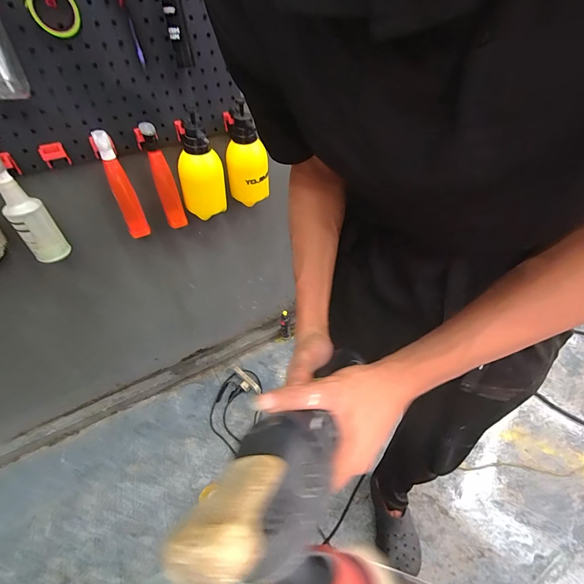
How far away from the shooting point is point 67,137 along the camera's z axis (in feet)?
2.561

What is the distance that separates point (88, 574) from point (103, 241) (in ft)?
3.129

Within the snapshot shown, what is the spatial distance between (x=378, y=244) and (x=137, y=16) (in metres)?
0.829

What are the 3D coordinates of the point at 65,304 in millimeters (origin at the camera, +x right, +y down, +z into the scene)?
(-759, 43, 1050)

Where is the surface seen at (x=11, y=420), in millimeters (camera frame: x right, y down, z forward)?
(-1039, 474, 1158)

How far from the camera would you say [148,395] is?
1286mm

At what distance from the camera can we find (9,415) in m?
1.150

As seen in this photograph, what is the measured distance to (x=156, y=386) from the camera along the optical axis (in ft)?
4.264

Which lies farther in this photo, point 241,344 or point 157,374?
point 241,344

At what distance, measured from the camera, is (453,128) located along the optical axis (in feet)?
0.701

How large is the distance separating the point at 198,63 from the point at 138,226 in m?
0.477

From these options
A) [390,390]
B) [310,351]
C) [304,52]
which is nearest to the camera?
[304,52]

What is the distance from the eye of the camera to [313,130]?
0.866ft

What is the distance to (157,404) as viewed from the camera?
1.265m

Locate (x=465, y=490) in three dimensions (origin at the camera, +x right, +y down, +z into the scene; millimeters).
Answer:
(562, 645, 1015)

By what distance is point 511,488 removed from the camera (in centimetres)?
101.4

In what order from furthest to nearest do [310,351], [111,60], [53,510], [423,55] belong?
[53,510], [111,60], [310,351], [423,55]

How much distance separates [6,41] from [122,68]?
219 mm

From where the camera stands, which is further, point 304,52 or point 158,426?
point 158,426

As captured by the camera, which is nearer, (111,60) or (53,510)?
(111,60)

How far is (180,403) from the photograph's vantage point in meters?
1.263

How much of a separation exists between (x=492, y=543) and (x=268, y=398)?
1085 millimetres

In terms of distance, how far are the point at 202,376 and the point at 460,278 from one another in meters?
1.210
